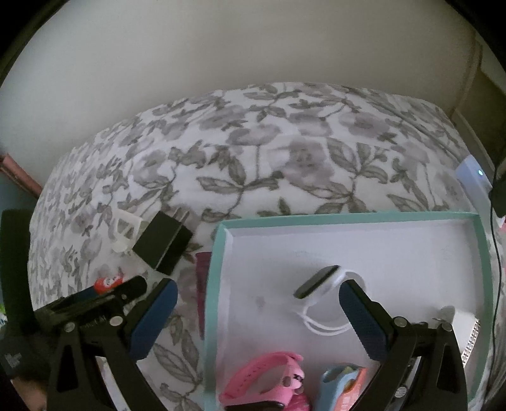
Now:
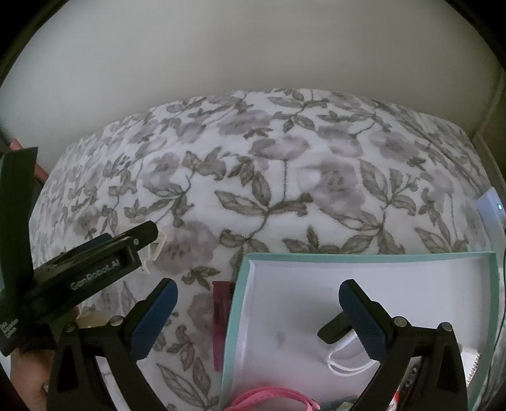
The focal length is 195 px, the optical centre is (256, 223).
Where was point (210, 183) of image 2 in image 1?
[192, 171]
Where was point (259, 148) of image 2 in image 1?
[235, 138]
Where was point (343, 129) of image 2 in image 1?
[313, 114]
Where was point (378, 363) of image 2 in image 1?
hidden
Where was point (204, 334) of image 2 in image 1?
[190, 305]
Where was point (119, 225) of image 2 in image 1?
[114, 217]
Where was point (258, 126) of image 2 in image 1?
[234, 119]
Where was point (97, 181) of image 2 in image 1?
[92, 183]
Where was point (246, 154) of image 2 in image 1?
[223, 143]
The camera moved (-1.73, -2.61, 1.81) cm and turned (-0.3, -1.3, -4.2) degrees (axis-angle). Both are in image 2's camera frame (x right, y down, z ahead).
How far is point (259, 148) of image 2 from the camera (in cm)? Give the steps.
In image 1: (235, 138)
Lens distortion: too large to triangulate
Depth ≈ 22.0 cm
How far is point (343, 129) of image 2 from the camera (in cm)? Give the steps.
In image 1: (313, 114)
Lens distortion: too large to triangulate
Depth ≈ 21.6 cm
